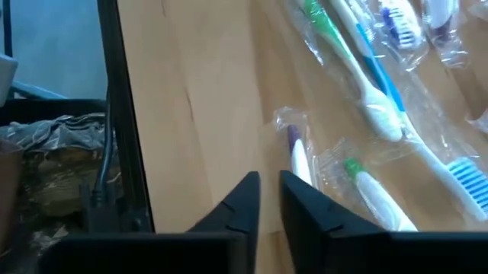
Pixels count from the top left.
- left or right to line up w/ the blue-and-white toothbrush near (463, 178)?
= right
